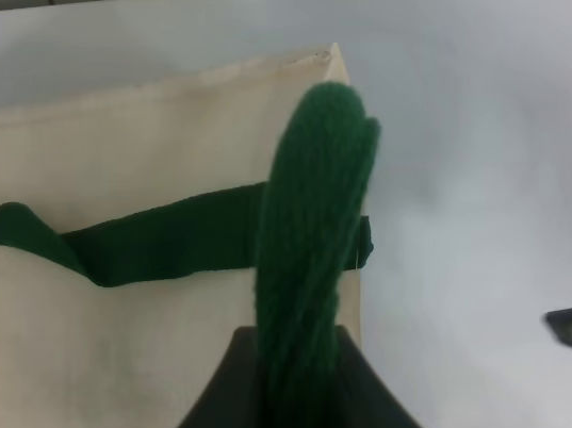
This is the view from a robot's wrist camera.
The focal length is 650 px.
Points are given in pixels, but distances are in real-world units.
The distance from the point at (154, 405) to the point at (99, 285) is 0.086 metres.
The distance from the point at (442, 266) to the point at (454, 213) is 0.040 metres.
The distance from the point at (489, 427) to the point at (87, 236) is 0.295 metres.
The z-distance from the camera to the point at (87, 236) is 0.418 metres.
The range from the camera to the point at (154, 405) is 0.421 metres.
